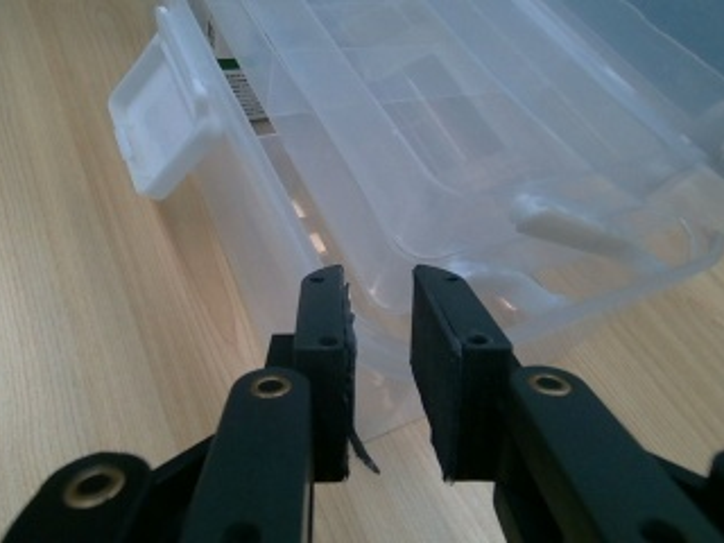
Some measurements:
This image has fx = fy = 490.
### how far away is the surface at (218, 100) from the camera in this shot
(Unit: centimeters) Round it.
roughly 19 centimeters

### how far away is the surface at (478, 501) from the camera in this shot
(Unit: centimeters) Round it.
roughly 22 centimeters

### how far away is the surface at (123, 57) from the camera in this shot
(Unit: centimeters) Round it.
roughly 33 centimeters

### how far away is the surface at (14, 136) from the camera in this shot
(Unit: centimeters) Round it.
roughly 27 centimeters

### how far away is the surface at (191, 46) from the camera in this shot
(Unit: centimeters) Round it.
roughly 20 centimeters

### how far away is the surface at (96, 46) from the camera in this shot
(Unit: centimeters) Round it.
roughly 33 centimeters

